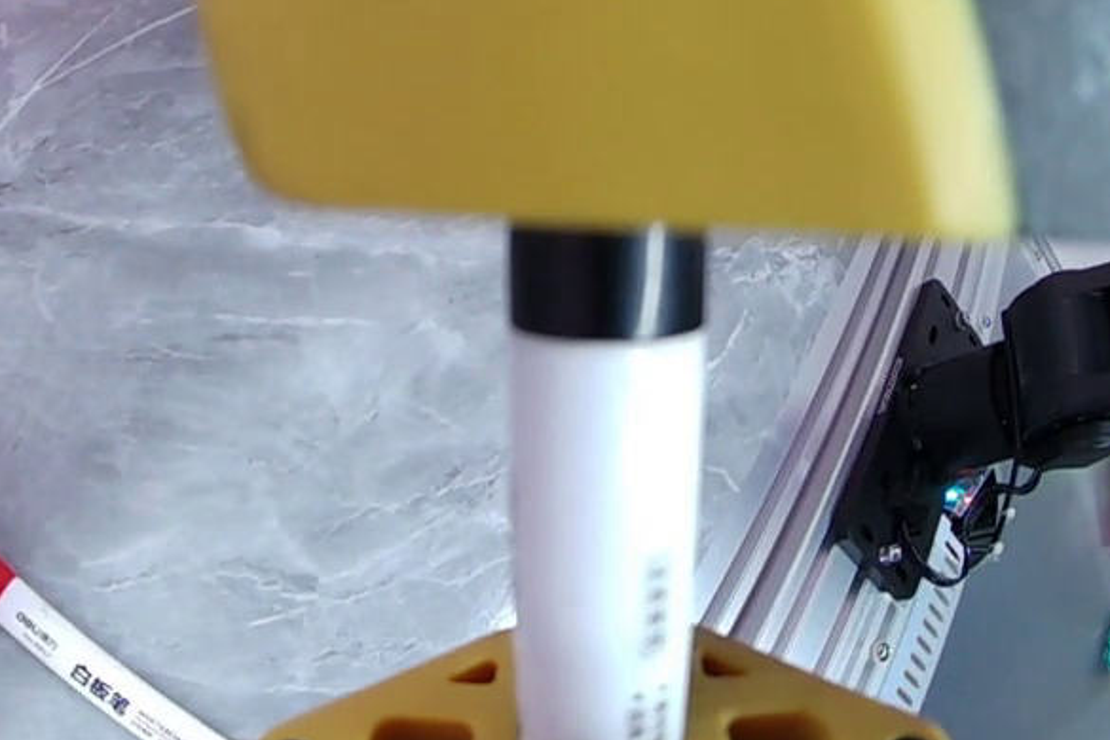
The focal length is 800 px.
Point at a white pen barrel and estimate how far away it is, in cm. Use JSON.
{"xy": [604, 558], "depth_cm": 5.9}
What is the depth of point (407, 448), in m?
0.253
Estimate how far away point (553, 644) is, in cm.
6.0
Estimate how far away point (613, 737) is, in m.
0.060
